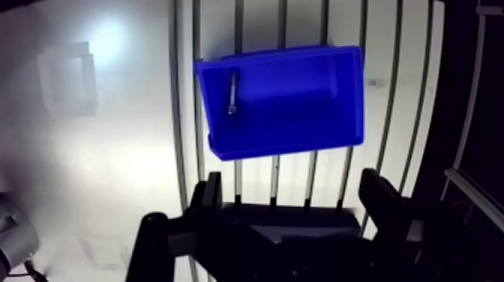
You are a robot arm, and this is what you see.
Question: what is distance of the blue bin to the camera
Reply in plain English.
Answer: I'd estimate 297 millimetres.

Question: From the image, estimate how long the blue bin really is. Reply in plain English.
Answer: close to 171 millimetres

